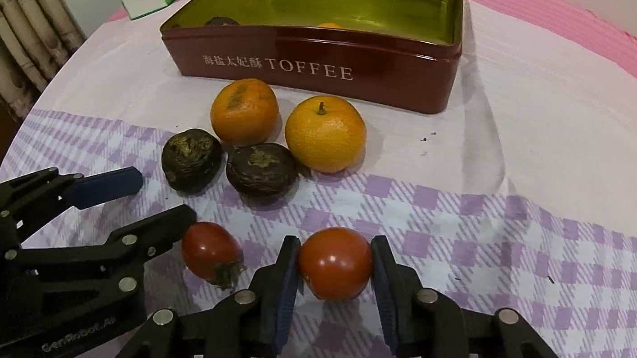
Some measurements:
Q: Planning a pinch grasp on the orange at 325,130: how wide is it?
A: Just about 3.8 centimetres.
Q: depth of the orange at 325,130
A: 13.1 centimetres or so.
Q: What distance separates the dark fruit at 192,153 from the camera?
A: Around 14.2 centimetres.
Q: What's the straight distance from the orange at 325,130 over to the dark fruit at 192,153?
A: 7.7 centimetres
